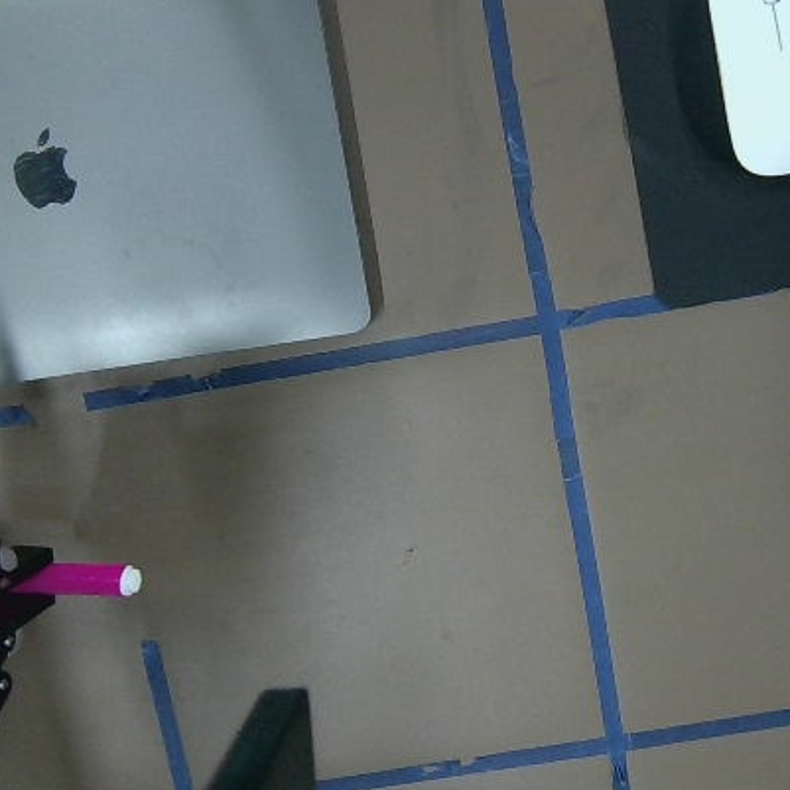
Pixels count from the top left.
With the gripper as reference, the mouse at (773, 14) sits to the right.
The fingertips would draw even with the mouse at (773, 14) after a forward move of 29.3 centimetres.
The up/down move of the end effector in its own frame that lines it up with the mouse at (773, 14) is 19.9 centimetres up.
